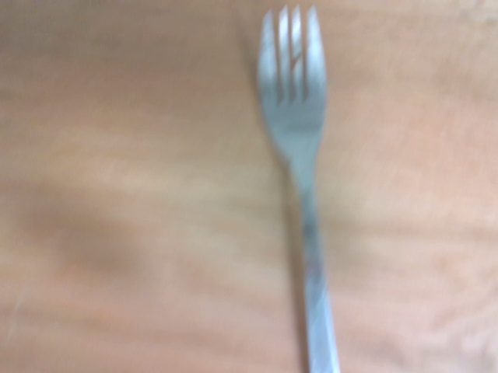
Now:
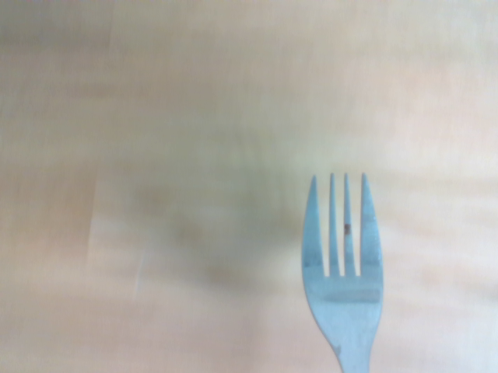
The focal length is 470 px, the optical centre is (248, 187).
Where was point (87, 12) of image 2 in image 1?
out of view
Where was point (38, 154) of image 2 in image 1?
out of view
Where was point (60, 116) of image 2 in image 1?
out of view
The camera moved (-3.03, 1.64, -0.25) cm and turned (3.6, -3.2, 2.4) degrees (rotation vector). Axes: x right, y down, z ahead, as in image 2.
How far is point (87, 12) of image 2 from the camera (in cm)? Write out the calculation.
Same point in image 1: out of view, so can't triangulate
Depth by eye: about 38.5 cm
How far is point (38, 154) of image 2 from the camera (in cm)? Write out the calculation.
Same point in image 1: out of view, so can't triangulate
Depth by eye: about 37.8 cm
